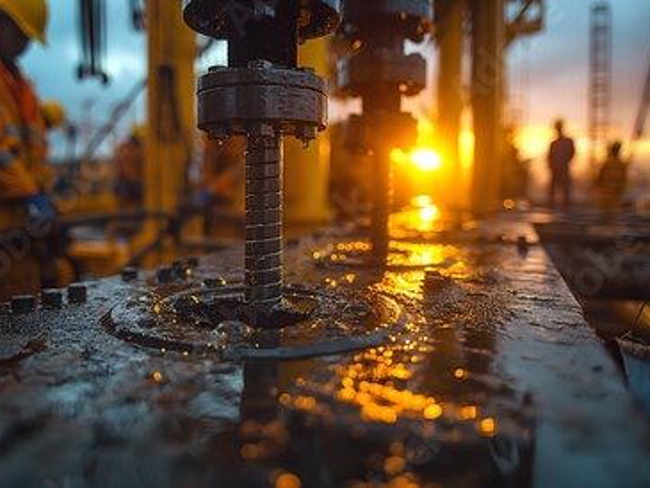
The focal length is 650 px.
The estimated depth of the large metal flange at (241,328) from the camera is 1.078 m.
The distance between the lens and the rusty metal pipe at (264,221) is 1.193 m.
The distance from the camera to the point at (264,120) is 1.133 m.
